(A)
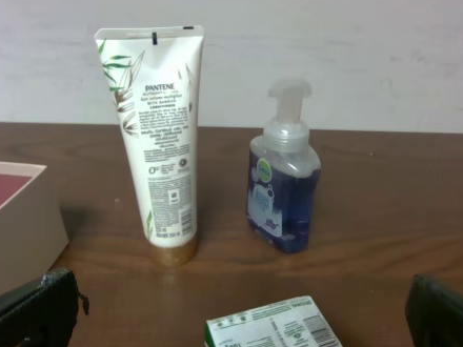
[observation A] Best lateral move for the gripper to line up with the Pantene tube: left.
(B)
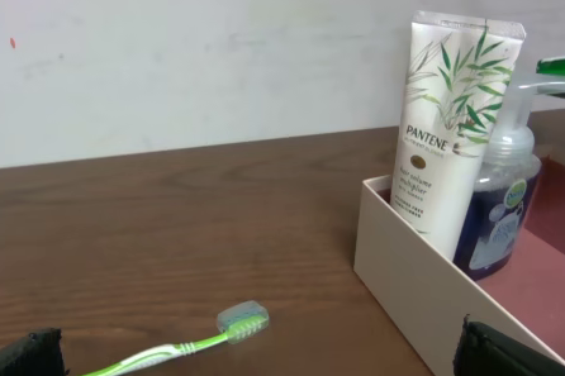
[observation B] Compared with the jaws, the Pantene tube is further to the right in the image.
